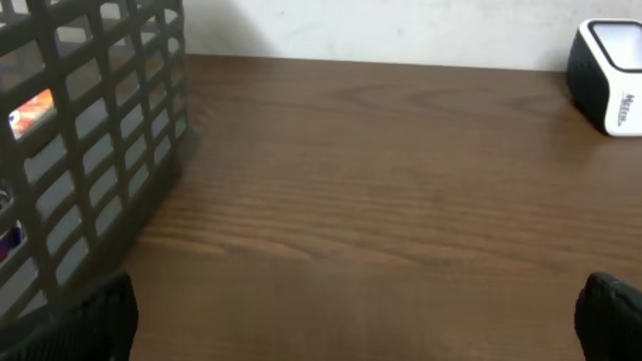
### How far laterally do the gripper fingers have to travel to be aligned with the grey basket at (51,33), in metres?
Close to 0.133 metres left.

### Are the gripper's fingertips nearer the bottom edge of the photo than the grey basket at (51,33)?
Yes.

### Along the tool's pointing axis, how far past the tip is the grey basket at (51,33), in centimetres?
The grey basket at (51,33) is 12.7 centimetres ahead.

